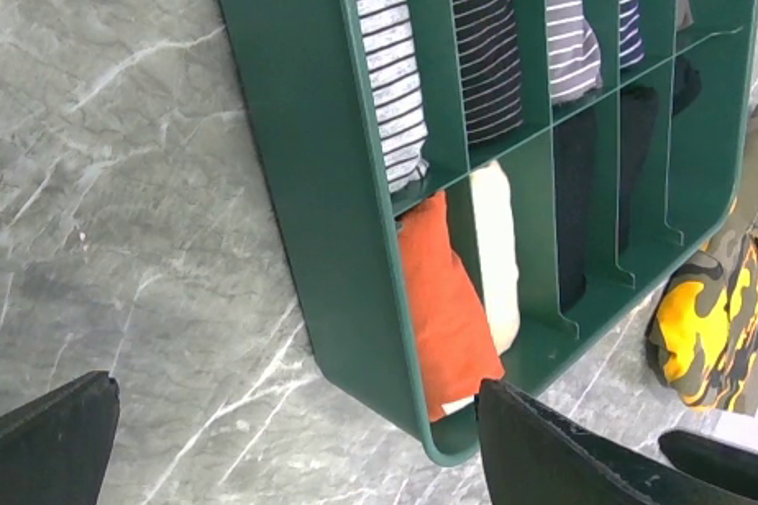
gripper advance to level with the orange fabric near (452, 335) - 84 mm.
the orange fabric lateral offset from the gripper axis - Right: 59 mm.
